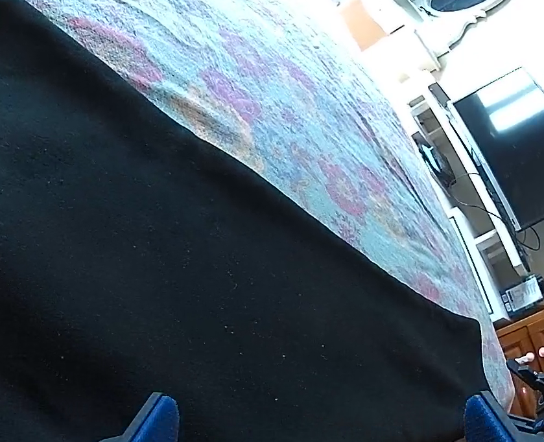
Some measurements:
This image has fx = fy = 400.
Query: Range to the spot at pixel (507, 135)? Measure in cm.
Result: It's 165.2 cm away.
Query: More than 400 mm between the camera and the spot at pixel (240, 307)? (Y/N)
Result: N
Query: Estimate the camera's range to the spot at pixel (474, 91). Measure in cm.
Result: It's about 188.3 cm away.
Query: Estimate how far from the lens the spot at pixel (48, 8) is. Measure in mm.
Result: Somewhere near 187 mm.
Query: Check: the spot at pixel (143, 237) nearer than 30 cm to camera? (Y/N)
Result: Y
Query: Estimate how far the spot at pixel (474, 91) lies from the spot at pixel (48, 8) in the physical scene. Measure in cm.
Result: They're about 216.7 cm apart.
